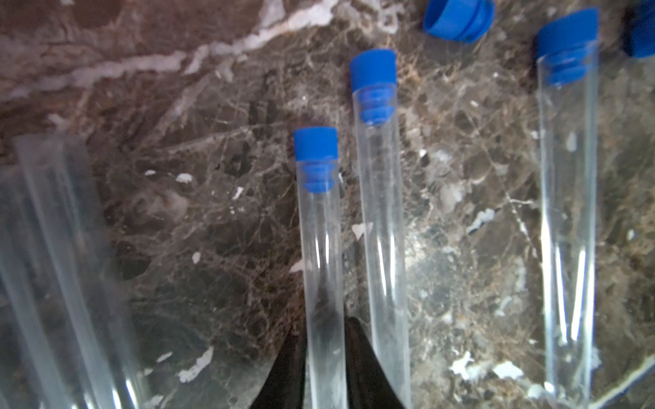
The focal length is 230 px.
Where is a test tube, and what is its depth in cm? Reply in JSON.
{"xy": [374, 80], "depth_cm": 7.7}
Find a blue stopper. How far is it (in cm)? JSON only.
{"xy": [458, 20], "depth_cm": 7.7}
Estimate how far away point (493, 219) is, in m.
0.100
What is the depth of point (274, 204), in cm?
9.0
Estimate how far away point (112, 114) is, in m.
0.081
